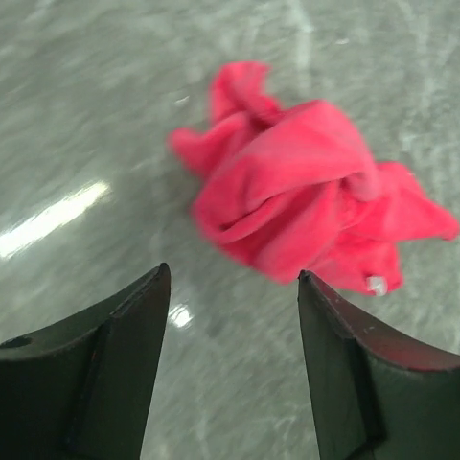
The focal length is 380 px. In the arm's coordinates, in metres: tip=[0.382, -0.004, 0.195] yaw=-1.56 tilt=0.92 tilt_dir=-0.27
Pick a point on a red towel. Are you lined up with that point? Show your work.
Red towel: at (295, 198)
Going straight down, the gripper lands at: (171, 250)
Offset right in the picture ≈ 0.083 m
Offset up in the picture ≈ 0.042 m
Picture right, in the arm's axes = (cos(yaw), sin(yaw)) = (cos(-1.56), sin(-1.56)) = (0.011, -1.000)
Picture up, in the arm's axes = (-sin(yaw), cos(yaw)) = (1.000, 0.011)
Move = offset right × picture right + offset up × picture up = 0.083 × (0.011, -1.000) + 0.042 × (1.000, 0.011) = (0.043, -0.083) m
Goal = tip + move = (0.382, -0.004) + (0.043, -0.083) = (0.425, -0.087) m
Length of the move = √(0.043² + (-0.083)²) = 0.093 m
Lined up (within 0.02 m)? 0.093 ≥ 0.02, so no
